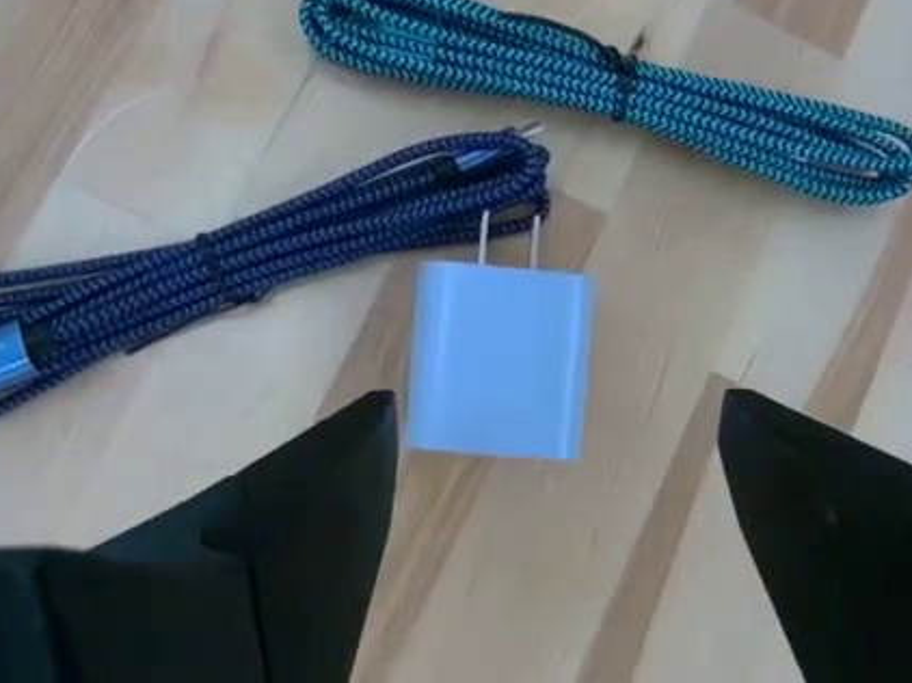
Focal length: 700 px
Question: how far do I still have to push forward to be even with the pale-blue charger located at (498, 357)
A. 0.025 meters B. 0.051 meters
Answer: B.

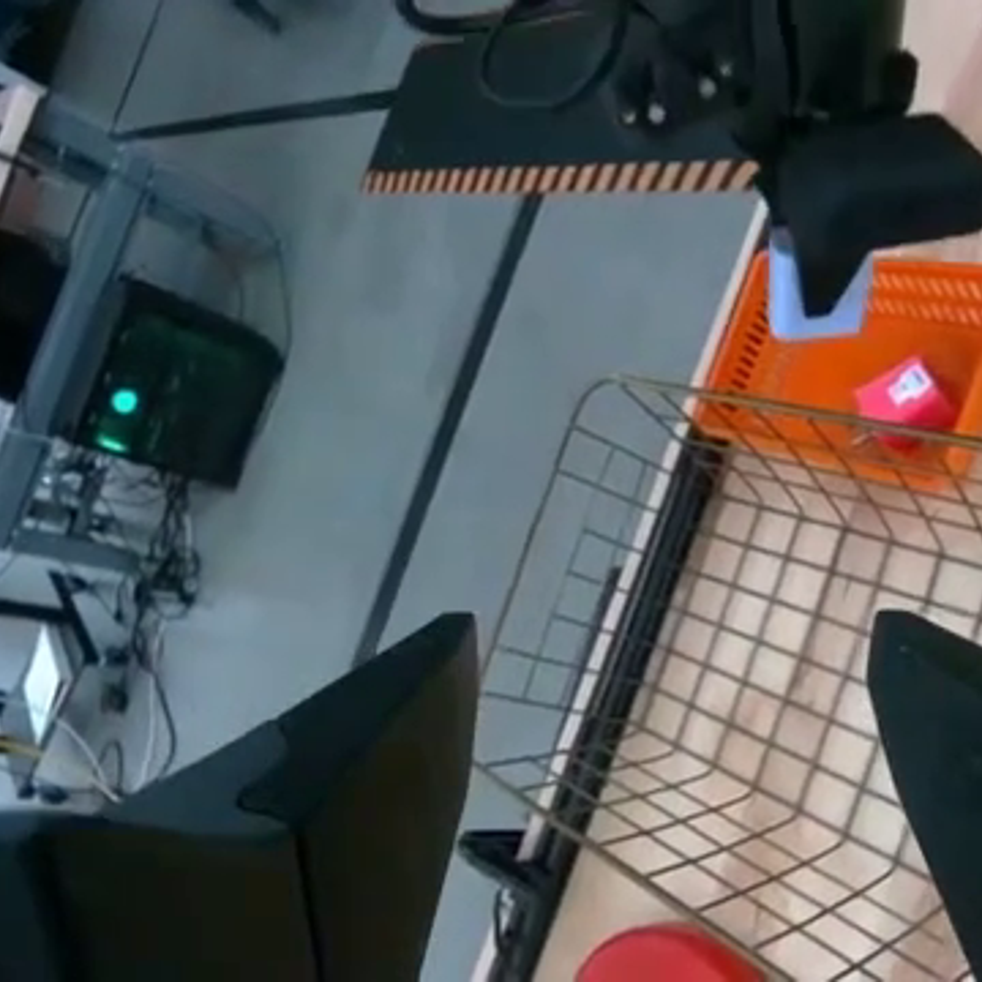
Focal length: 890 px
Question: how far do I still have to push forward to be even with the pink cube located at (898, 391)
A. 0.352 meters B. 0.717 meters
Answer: A.

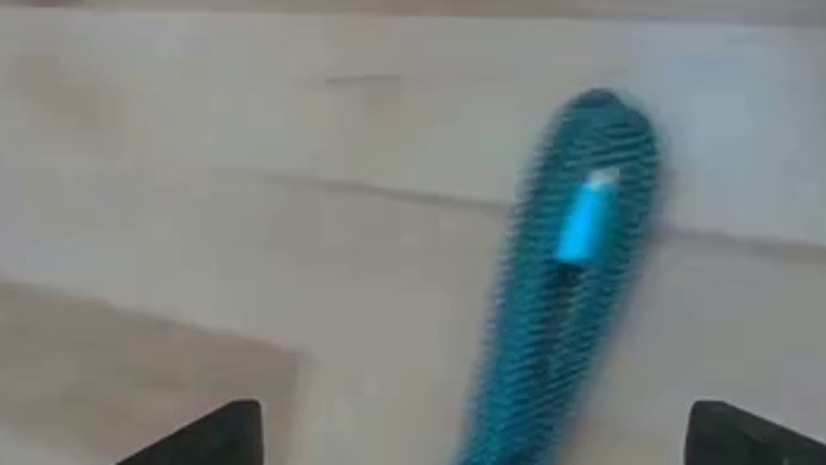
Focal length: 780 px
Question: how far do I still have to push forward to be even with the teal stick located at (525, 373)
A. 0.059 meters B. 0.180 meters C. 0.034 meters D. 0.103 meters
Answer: A.

